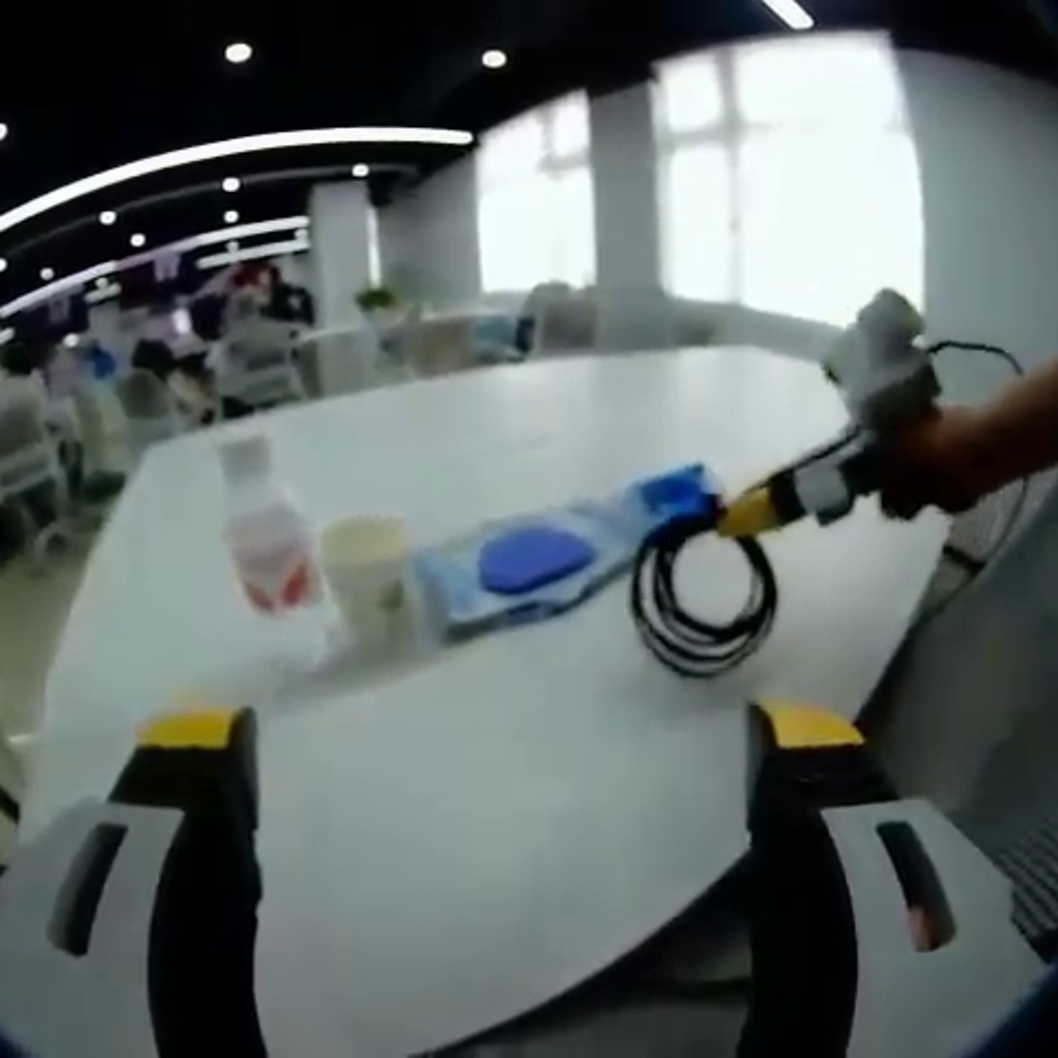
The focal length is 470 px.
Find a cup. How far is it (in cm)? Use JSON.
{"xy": [366, 549], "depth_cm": 31.8}
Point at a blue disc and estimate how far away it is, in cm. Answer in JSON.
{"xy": [523, 560], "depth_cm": 41.3}
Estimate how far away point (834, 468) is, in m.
0.225
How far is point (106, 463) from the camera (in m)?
2.505
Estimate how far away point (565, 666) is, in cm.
31.8
